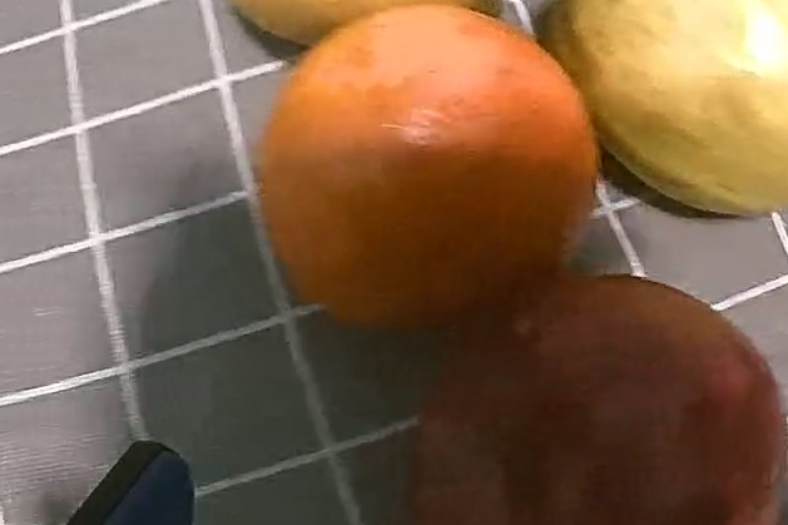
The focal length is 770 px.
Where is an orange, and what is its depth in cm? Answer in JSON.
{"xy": [430, 157], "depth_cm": 12.5}
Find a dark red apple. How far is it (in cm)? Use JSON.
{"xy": [604, 440], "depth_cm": 10.6}
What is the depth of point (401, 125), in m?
0.124
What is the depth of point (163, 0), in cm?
19.2
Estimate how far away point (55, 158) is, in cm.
17.3
